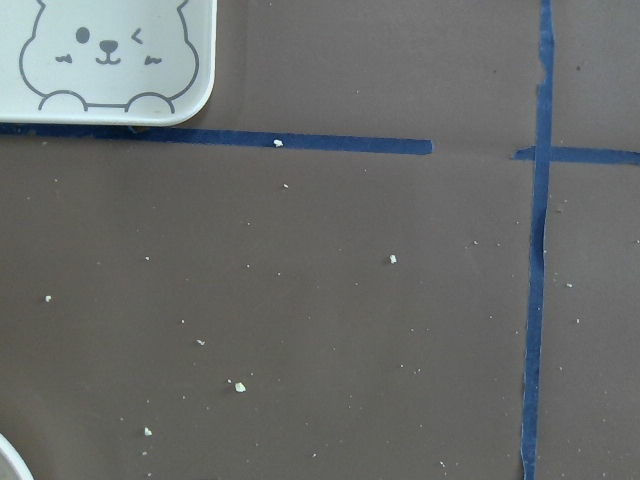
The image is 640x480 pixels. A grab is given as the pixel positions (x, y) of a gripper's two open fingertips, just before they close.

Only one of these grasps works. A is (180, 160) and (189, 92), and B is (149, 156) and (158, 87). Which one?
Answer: B

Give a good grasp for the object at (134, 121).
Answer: [[145, 93], [151, 152]]

